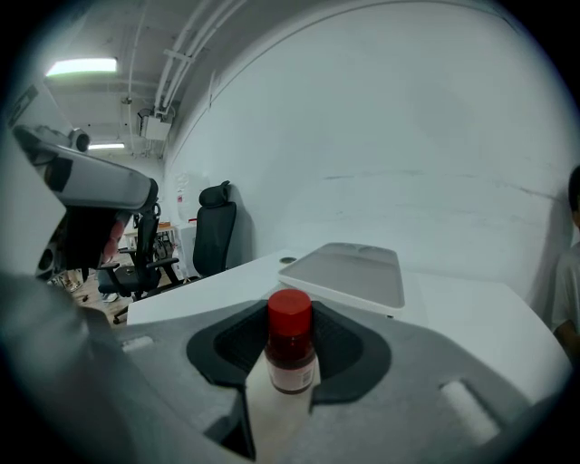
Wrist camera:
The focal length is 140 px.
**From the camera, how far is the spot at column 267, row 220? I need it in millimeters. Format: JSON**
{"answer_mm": 709}

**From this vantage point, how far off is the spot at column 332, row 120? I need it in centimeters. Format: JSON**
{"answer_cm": 43.4}

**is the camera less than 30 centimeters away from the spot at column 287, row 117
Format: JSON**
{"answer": false}

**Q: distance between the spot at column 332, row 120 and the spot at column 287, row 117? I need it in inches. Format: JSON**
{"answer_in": 9.3}

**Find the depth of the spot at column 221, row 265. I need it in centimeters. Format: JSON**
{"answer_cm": 79.8}

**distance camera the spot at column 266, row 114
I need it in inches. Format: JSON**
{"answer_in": 24.0}

